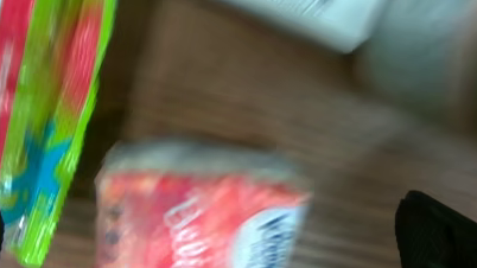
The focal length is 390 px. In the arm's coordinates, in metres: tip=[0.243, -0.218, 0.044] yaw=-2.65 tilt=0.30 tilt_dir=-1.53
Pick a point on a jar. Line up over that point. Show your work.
Jar: at (468, 56)
Going straight down, the gripper lands at: (187, 167)
Offset right in the picture ≈ 0.067 m
Offset up in the picture ≈ 0.039 m
Picture right, in the arm's axes = (cos(yaw), sin(yaw)) = (cos(-2.65), sin(-2.65)) = (-0.882, -0.472)
Picture up, in the arm's axes = (-sin(yaw), cos(yaw)) = (0.472, -0.882)
Move = offset right · picture right + offset up · picture up = 0.067 · (-0.882, -0.472) + 0.039 · (0.472, -0.882) = (-0.041, -0.066) m
Goal = tip + move = (0.243, -0.218) + (-0.041, -0.066) = (0.202, -0.284) m
Distance to move = √((-0.041)² + (-0.066)²) = 0.078 m
Already lined up (within 0.02 m)? 0.078 ≥ 0.02, so no
